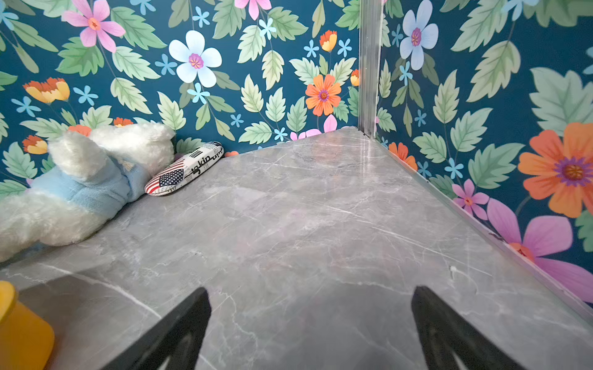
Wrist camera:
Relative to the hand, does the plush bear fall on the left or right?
Left

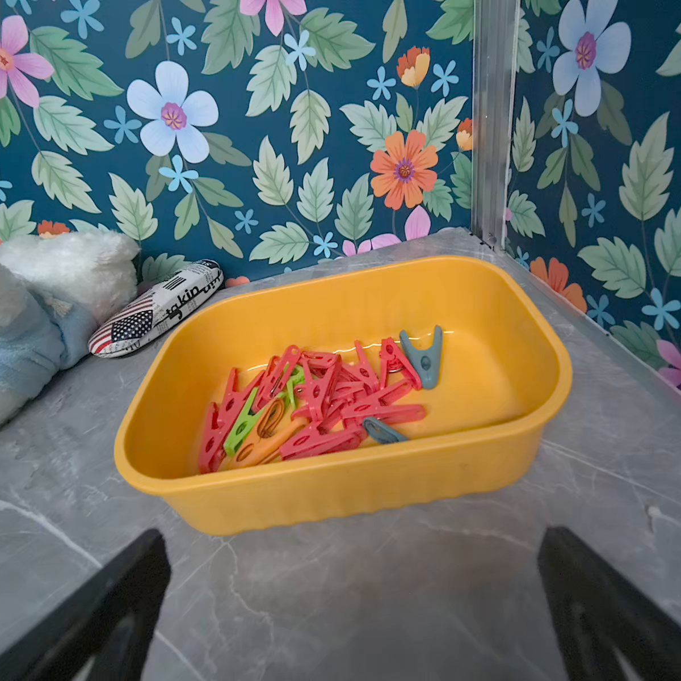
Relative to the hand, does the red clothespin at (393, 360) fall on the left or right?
Right

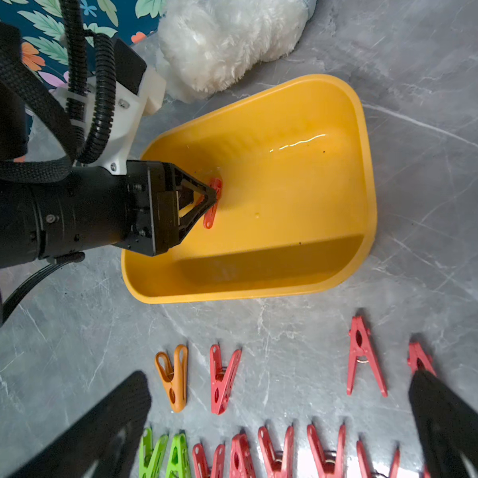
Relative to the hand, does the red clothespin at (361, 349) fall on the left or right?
Right

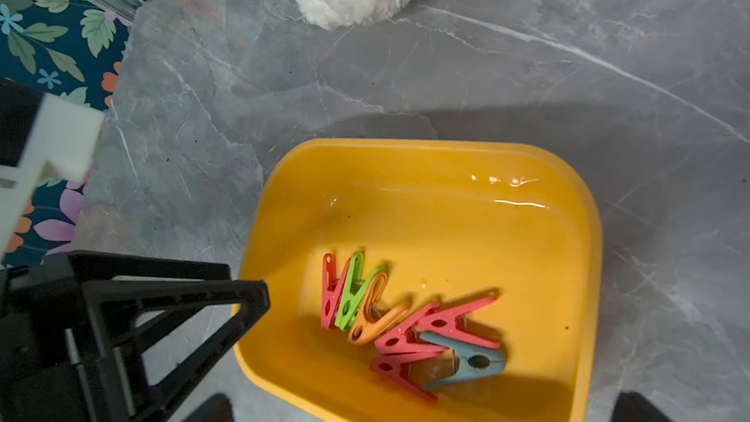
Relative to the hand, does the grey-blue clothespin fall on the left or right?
Right

